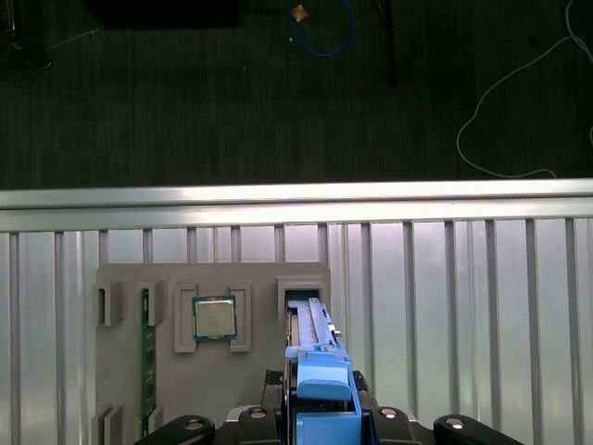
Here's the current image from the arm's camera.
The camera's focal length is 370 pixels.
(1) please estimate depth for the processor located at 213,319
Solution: 31.1 cm
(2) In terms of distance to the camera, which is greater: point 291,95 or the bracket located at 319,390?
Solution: point 291,95
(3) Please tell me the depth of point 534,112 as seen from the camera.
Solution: 119.1 cm
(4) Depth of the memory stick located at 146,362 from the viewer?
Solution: 30.4 cm
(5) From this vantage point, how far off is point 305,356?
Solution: 13.2 cm
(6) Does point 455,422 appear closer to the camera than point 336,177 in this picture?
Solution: yes
